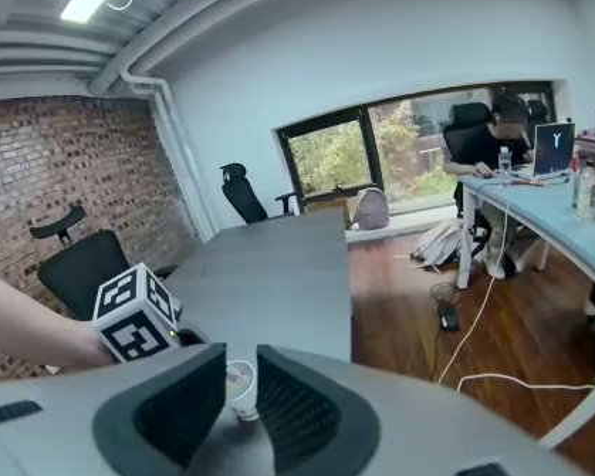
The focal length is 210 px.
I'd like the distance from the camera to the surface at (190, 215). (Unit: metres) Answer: 2.52 m
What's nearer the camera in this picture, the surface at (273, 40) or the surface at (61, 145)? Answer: the surface at (61, 145)
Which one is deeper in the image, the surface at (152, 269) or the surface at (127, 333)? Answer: the surface at (152, 269)
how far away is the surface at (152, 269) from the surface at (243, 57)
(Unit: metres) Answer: 2.33 m
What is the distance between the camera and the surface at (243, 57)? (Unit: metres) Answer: 1.68 m
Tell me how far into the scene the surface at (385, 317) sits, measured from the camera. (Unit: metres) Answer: 1.34 m
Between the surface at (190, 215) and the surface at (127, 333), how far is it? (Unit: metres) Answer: 2.68 m
